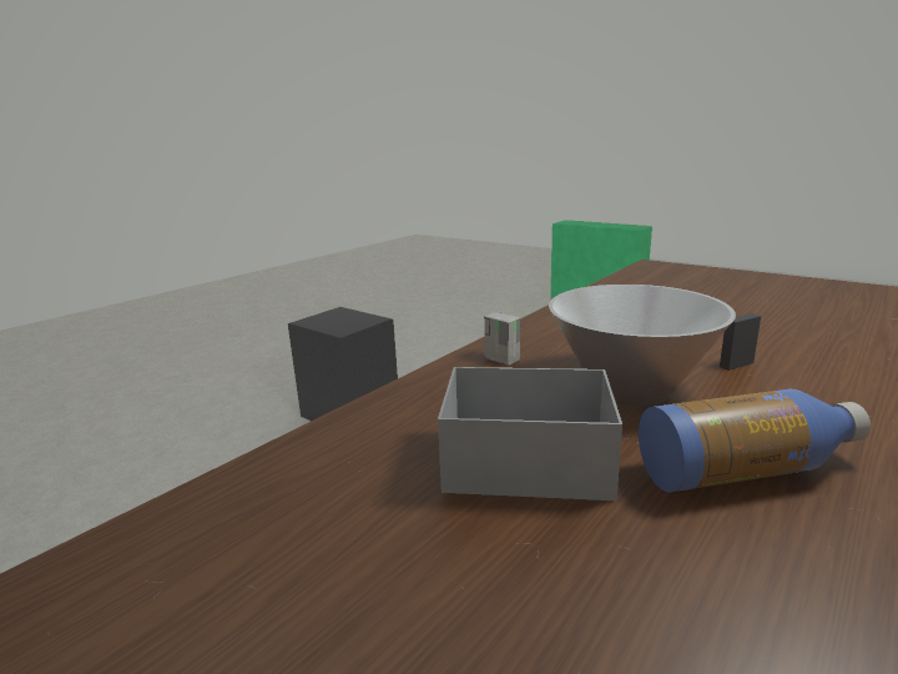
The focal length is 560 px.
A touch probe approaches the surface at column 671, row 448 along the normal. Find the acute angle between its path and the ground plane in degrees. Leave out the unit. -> 0
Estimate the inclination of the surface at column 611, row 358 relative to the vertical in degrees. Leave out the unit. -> 29
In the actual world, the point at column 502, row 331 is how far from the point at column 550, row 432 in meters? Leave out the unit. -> 0.256
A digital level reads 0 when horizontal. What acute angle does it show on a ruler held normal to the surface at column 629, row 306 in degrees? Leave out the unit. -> 28
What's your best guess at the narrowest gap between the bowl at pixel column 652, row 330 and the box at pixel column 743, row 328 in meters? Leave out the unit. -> 0.048
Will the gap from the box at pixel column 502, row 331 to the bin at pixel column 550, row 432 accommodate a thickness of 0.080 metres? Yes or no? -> yes
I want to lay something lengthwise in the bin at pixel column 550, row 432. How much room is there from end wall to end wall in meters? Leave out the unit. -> 0.125
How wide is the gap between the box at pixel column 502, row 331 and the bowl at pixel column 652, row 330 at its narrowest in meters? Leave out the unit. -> 0.061
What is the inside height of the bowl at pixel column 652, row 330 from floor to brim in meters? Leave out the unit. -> 0.080
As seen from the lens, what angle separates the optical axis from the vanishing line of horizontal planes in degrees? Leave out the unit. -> 20
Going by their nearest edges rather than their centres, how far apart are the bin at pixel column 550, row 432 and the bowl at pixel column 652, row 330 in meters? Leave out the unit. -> 0.028
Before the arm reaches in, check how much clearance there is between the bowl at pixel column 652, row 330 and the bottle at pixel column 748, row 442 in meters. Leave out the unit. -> 0.059
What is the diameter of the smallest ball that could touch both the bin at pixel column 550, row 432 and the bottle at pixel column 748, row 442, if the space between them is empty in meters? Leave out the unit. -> 0.022
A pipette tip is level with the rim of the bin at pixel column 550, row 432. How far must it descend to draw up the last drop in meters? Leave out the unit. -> 0.061
